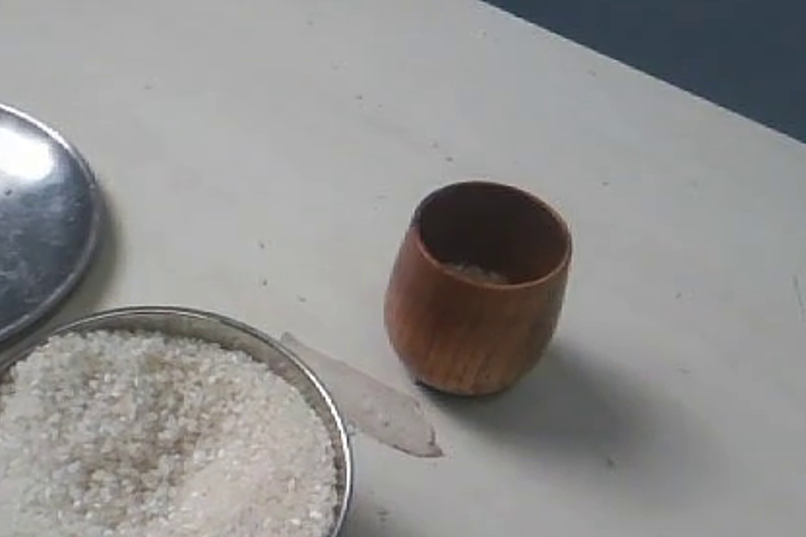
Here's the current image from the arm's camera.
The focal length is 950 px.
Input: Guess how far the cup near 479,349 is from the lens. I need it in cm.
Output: Close to 39.4cm.
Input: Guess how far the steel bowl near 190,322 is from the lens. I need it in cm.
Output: Close to 37.0cm.
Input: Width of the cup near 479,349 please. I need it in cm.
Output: I'd say 7.0cm.
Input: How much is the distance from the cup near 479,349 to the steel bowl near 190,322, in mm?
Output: Roughly 119mm.
